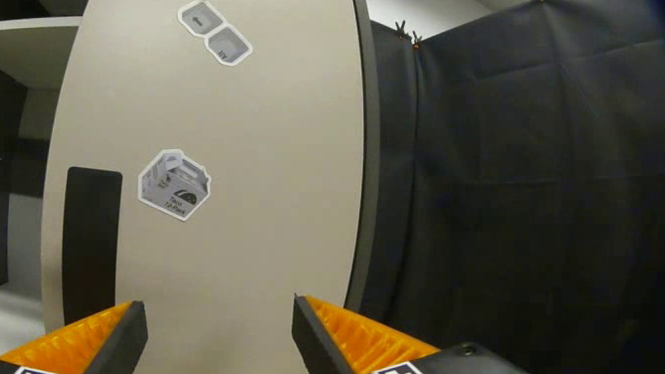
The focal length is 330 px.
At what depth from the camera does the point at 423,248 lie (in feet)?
3.625

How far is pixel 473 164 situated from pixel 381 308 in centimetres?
64.0

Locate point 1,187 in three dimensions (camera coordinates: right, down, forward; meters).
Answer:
(-0.521, 0.017, 0.300)

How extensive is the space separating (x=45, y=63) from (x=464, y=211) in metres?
1.162

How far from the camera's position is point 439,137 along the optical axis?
1.143 metres

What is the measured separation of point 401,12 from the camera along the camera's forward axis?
51.81 inches

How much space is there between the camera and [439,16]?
4.849ft

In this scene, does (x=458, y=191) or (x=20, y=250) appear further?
(x=458, y=191)

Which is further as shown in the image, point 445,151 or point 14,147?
point 445,151

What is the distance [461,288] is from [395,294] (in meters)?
0.271

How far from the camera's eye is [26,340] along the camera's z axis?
0.213 metres

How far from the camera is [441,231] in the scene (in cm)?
107.0

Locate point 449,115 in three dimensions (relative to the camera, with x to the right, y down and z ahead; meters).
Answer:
(0.463, -0.279, 1.125)

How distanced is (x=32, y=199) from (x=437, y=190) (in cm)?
116.3

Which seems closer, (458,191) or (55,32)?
(55,32)

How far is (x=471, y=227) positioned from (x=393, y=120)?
50.9cm

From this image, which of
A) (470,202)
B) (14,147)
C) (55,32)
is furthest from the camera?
(470,202)

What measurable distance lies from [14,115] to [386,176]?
107.1 centimetres

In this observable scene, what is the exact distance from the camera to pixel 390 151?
3.697ft

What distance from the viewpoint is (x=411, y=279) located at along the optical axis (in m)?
1.105

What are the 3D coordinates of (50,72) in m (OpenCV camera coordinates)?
(-0.397, -0.194, 0.293)

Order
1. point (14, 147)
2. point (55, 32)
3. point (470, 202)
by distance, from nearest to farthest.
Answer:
point (55, 32), point (14, 147), point (470, 202)

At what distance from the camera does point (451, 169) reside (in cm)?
108.5
